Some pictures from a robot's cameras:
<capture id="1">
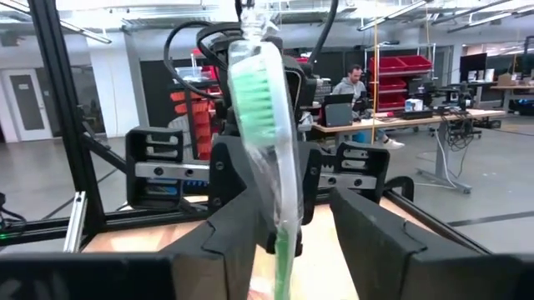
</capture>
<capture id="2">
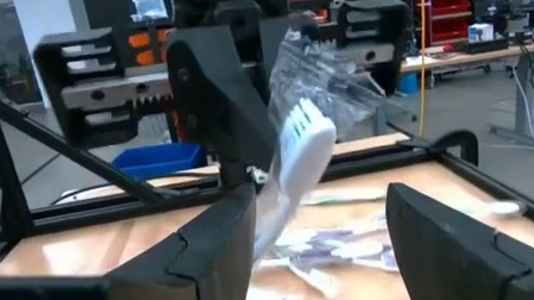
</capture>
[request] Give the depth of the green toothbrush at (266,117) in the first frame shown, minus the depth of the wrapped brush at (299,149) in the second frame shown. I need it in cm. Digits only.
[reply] -3.2
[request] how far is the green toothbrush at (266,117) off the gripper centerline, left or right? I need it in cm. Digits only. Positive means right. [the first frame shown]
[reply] -1.1
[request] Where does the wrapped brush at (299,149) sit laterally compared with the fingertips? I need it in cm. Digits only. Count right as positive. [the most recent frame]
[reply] -0.5
